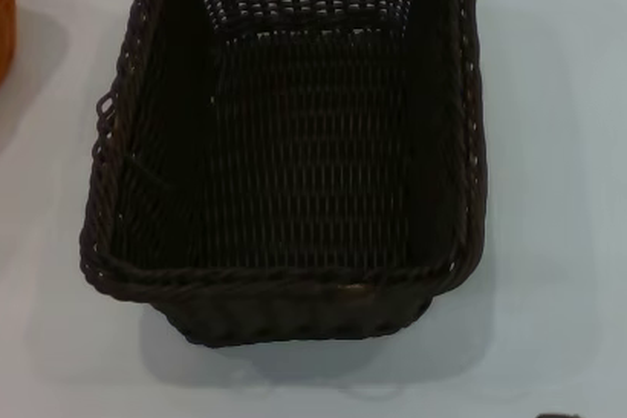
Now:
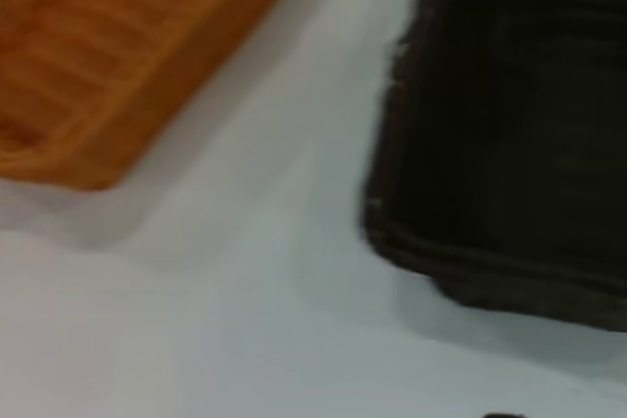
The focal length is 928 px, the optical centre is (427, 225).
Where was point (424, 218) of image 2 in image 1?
[155, 259]
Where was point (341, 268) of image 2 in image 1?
[82, 334]
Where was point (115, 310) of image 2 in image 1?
out of view
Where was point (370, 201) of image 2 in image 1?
[88, 240]
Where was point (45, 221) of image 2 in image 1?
out of view
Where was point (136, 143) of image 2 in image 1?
out of view
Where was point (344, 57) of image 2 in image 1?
[64, 133]
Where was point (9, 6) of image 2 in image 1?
out of view
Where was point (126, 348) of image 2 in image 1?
out of view
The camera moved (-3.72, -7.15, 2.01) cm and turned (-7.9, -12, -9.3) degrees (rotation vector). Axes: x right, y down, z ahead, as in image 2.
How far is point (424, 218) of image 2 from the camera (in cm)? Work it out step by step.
Match in image 1: (155, 259)
Lens distortion: small
With the camera's turn undone = (155, 259) rotated by (7.9, 12, 9.3) degrees = (363, 104)
Parallax in y = 104 - 218 = -114 px
Pixels from centre = 104 - 225 = -121 px
Depth = (focal length × move down - pixels from centre × move ahead) / parallax = (928 × (-7.15) - (-121) × 2.01) / (-114) = (-6635.2 - (-243.21)) / (-114) = -6391.99 / (-114) = 56.1 cm
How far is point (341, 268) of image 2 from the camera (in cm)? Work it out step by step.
Match in image 1: (82, 334)
Lens distortion: small
With the camera's turn undone = (82, 334) rotated by (7.9, 12, 9.3) degrees = (288, 165)
Parallax in y = 165 - 268 = -103 px
Pixels from centre = 165 - 225 = -60 px
Depth = (focal length × move down - pixels from centre × move ahead) / parallax = (928 × (-7.15) - (-60) × 2.01) / (-103) = (-6635.2 - (-120.6)) / (-103) = -6514.6 / (-103) = 63.2 cm
